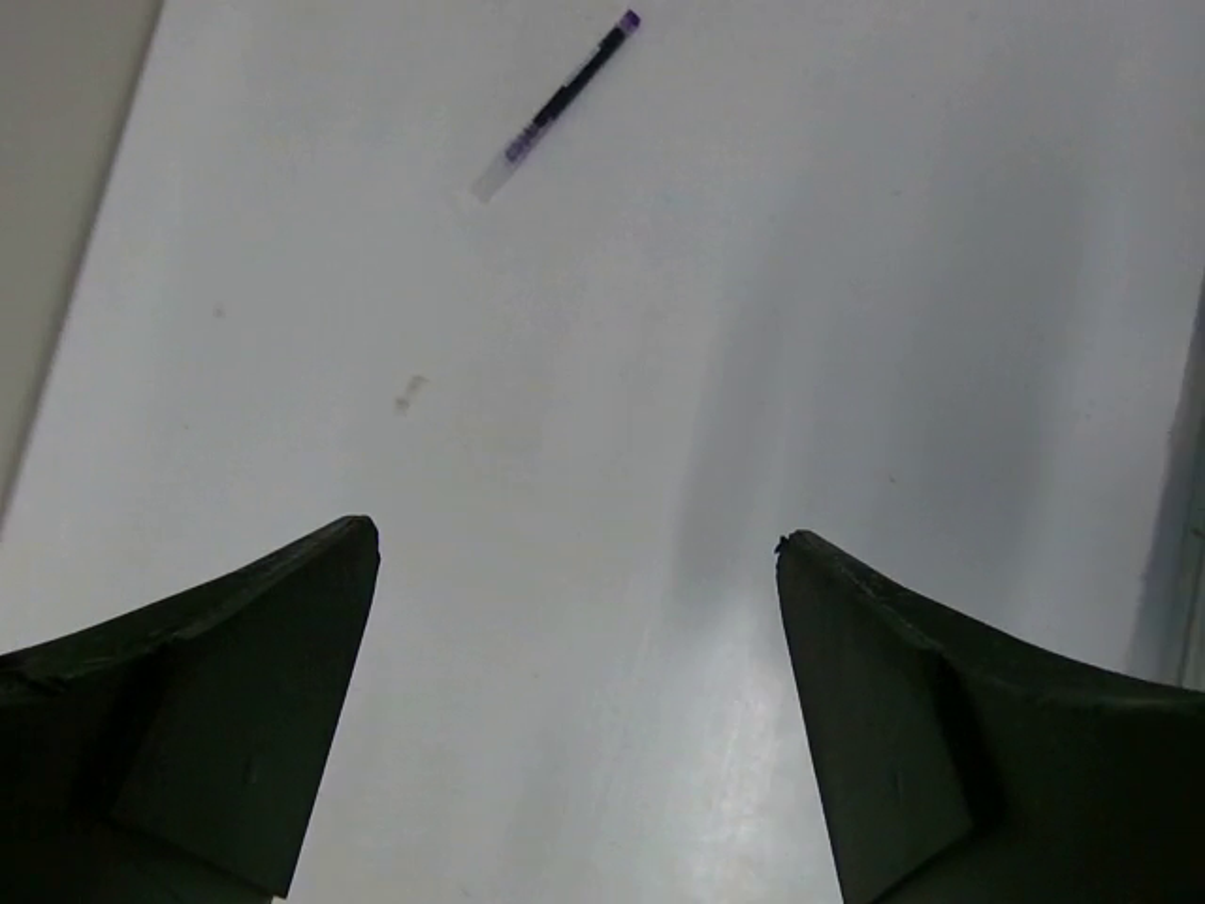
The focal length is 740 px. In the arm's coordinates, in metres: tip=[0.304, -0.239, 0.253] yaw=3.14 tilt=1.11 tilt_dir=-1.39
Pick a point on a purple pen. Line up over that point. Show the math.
Purple pen: pixel (520, 145)
Where the gripper would land: (753, 578)
Gap right in the picture ≈ -0.128 m
Gap up in the picture ≈ 0.258 m
Picture right, in the arm's axes = (cos(yaw), sin(yaw)) = (cos(3.14), sin(3.14)) = (-1.000, 0.002)
Picture up, in the arm's axes = (-sin(yaw), cos(yaw)) = (-0.002, -1.000)
Move = gap right × picture right + gap up × picture up = -0.128 × (-1.000, 0.002) + 0.258 × (-0.002, -1.000) = (0.127, -0.258) m
Target = tip + move = (0.304, -0.239) + (0.127, -0.258) = (0.431, -0.497) m
Distance to move = √(0.127² + (-0.258)²) = 0.288 m
Lined up to begin with (within 0.02 m)? 0.288 ≥ 0.02, so no
